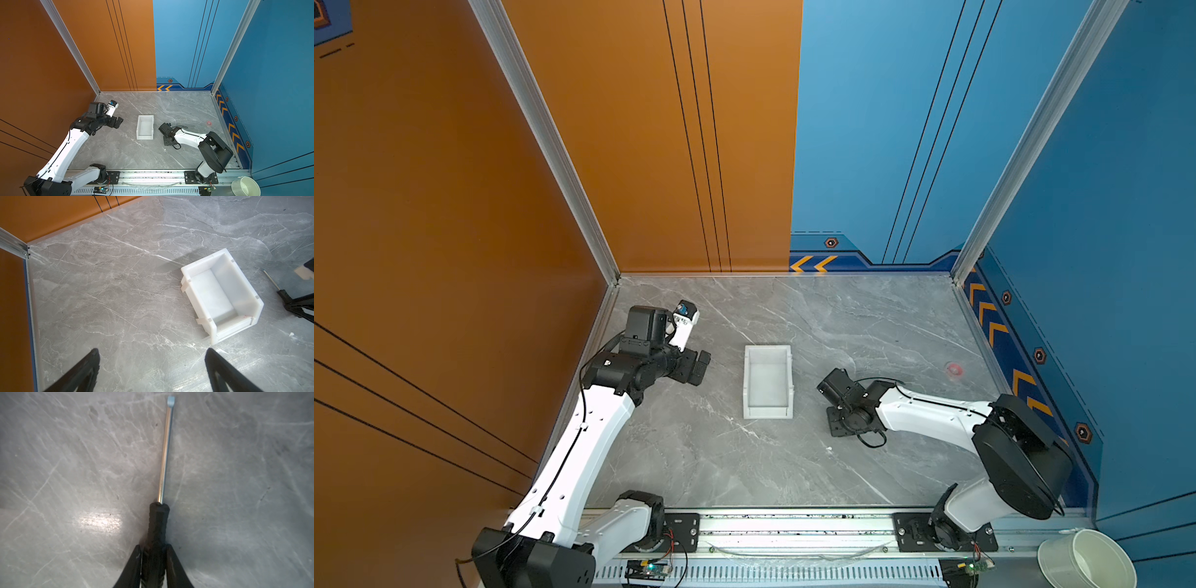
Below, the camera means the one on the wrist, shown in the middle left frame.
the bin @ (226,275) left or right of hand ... right
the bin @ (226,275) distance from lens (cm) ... 29
